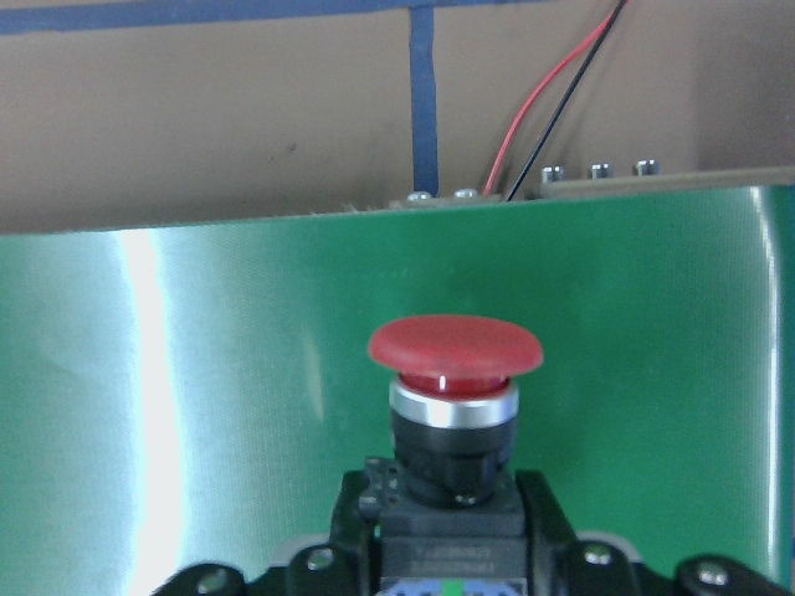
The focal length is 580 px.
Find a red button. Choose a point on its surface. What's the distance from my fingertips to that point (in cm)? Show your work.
Where the fingertips would meet: at (442, 506), depth: about 16.0 cm
Red button: at (445, 354), depth: about 13.5 cm
Forward = object depth - fingertip depth = 13.5 - 16.0 = -2.5 cm
Right of the fingertips: about -0.1 cm
Down from the fingertips: about -4.4 cm
Distance = sqrt(forward^2 + right^2 + down^2) = sqrt((-2.5)^2 + (-0.1)^2 + (-4.4)^2) = 5.1 cm
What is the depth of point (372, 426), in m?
0.184
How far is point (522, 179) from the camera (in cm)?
23.4
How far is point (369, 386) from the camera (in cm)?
18.2
